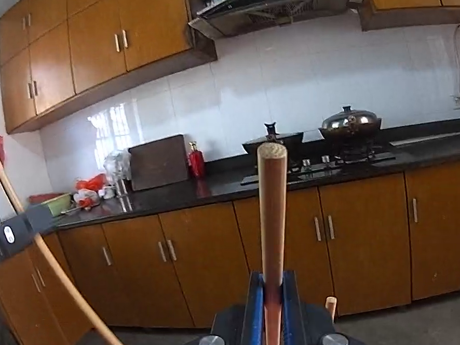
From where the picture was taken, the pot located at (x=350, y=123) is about 1.4 metres away.
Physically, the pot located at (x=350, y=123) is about 0.3 metres in length.
